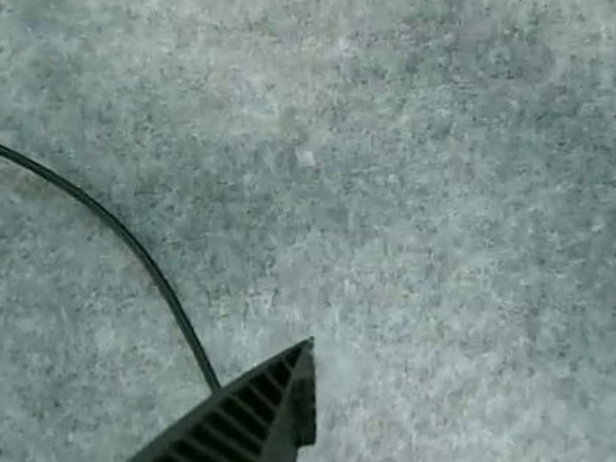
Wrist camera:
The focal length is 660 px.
point [35, 375] / point [474, 57] distance (inches) = 7
camera-to-point [281, 269] distance (inches) = 9
farther item, point [599, 139] vs point [75, 65] = point [75, 65]
point [66, 461] distance from viewpoint (inches) = 9
deeper of point [78, 0] and point [474, 57] = point [78, 0]
d(point [78, 0], point [66, 461]) (inches) = 6
